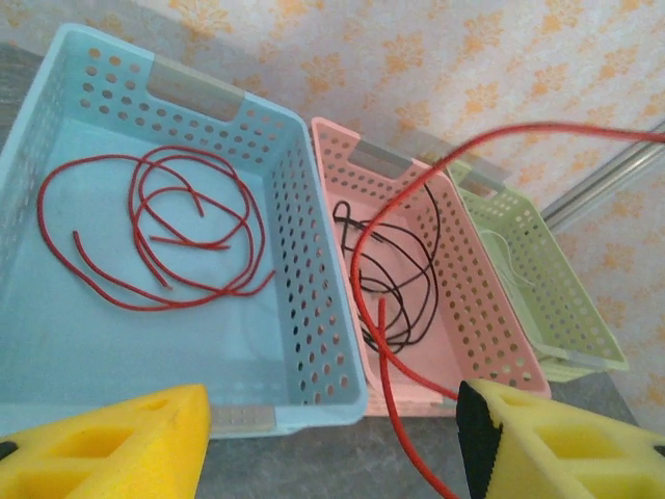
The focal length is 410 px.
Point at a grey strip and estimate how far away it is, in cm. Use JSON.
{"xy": [642, 156], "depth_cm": 67.3}
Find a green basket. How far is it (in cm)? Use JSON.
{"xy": [566, 316], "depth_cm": 55.8}
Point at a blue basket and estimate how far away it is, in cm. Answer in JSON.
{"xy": [275, 359], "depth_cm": 32.4}
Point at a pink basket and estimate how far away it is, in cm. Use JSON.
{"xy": [474, 340], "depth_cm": 43.2}
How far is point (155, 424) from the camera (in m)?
0.071
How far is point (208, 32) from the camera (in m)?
0.404
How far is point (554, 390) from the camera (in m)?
0.521
